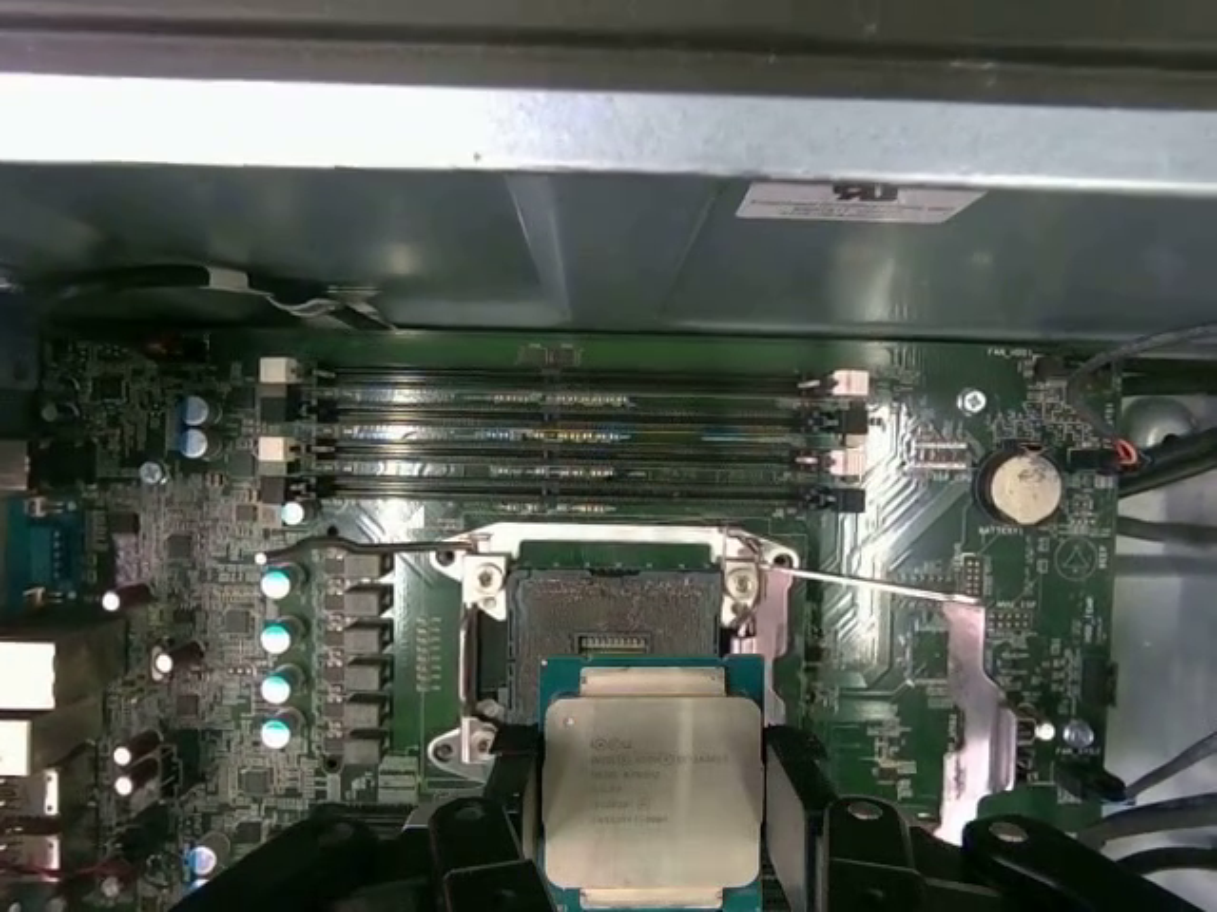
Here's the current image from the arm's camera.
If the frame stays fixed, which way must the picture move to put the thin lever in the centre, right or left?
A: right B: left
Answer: B: left
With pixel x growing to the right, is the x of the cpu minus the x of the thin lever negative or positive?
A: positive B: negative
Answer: B: negative
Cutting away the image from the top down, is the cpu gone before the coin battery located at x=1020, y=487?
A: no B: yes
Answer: A: no
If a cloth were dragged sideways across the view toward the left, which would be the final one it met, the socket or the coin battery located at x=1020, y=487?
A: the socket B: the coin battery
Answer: A: the socket
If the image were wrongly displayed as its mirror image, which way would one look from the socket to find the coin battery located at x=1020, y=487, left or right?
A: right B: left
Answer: B: left
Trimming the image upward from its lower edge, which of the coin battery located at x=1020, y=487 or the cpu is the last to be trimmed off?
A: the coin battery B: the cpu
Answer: A: the coin battery
